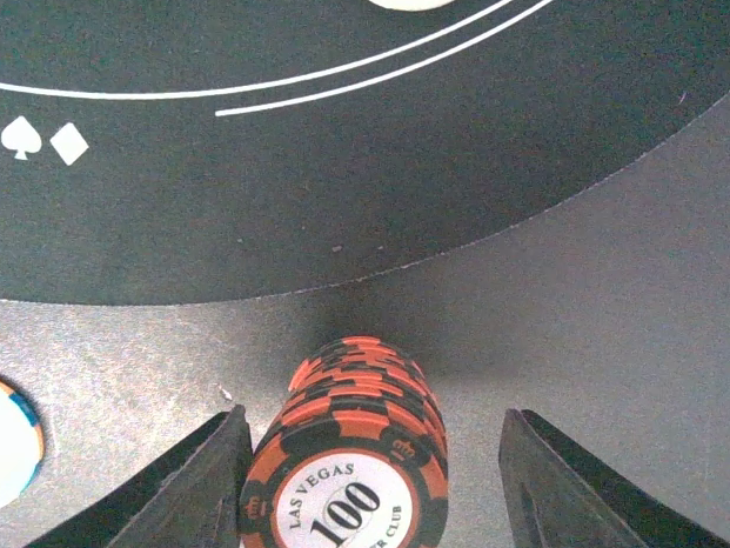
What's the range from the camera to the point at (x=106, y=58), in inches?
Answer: 4.2 in
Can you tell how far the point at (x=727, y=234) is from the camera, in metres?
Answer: 0.132 m
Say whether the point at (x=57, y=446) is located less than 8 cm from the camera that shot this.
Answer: Nope
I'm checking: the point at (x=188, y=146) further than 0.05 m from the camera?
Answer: Yep
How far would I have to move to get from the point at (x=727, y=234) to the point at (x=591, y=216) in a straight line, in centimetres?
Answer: 4.2 cm
